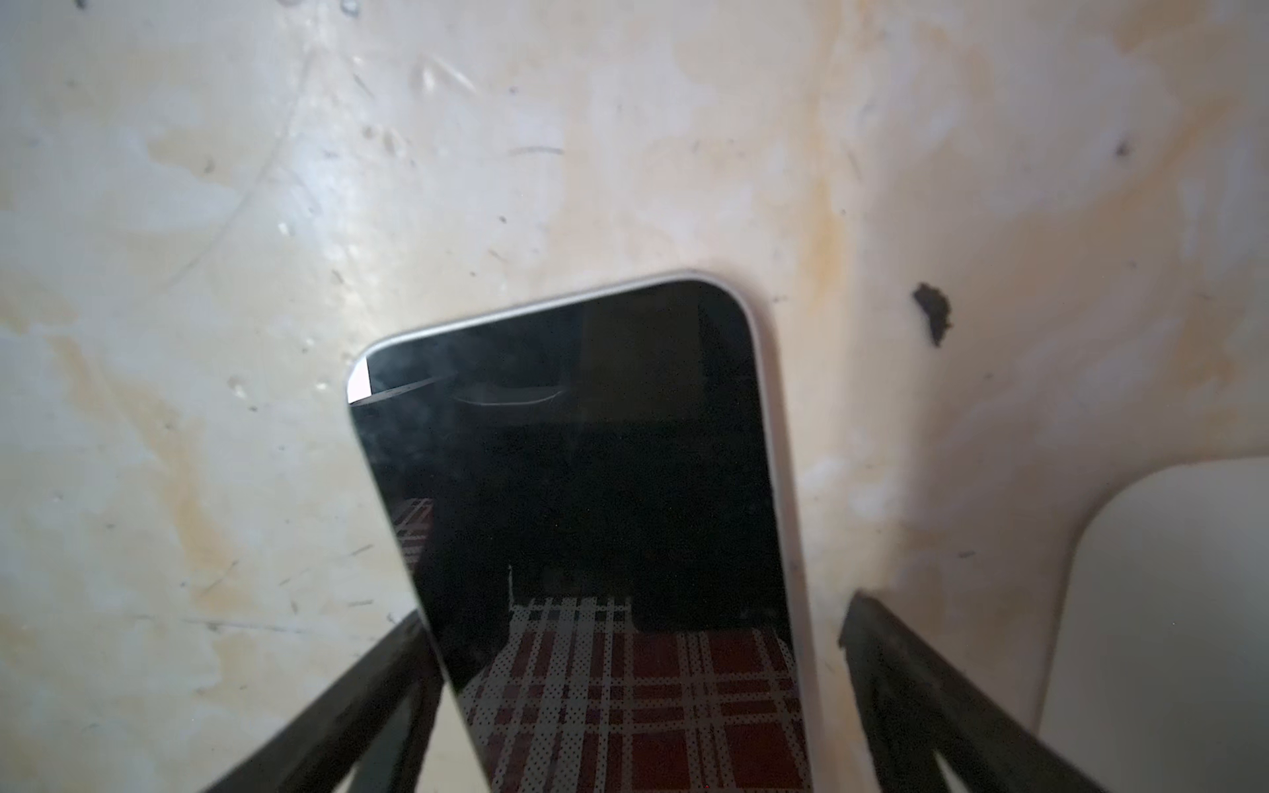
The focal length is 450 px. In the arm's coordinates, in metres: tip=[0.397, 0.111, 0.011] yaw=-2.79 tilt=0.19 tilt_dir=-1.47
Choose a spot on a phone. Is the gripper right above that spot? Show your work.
Phone: at (566, 431)
Going straight down, the gripper lands at: (642, 641)
Offset right in the picture ≈ -0.014 m
Offset up in the picture ≈ 0.045 m
Picture right, in the arm's axes = (cos(yaw), sin(yaw)) = (cos(-2.79), sin(-2.79)) = (-0.939, -0.344)
Picture up, in the arm's axes = (-sin(yaw), cos(yaw)) = (0.344, -0.939)
Move = offset right × picture right + offset up × picture up = -0.014 × (-0.939, -0.344) + 0.045 × (0.344, -0.939) = (0.029, -0.037) m
Target = tip + move = (0.397, 0.111) + (0.029, -0.037) = (0.426, 0.074) m
Distance to move = √(0.029² + (-0.037)²) = 0.047 m
Lined up (within 0.02 m)? 0.047 ≥ 0.02, so no
